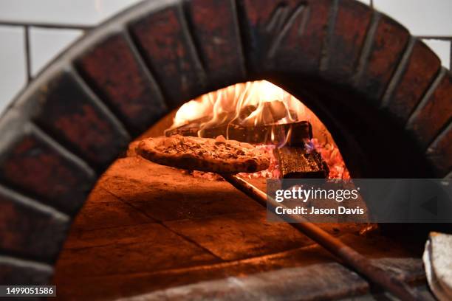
Query: How far apart are the red brick near column 77, row 119 and point column 108, row 123 in real space, point to point?
a. 2.1 inches b. 9.5 inches c. 4.4 inches d. 1.0 inches
Result: a
Query: dist point column 382, row 16 to point column 450, row 249?
a. 52.4 inches b. 11.1 inches c. 18.7 inches d. 31.3 inches
Result: c
Query: At what distance from the camera does the red brick near column 77, row 119 appear?
a. 77.7 inches b. 43.4 inches c. 139.1 inches d. 249.1 inches
Result: b
Query: Camera-to-point column 112, row 147 range?
a. 44.3 inches b. 10.2 inches c. 21.3 inches d. 4.9 inches
Result: a
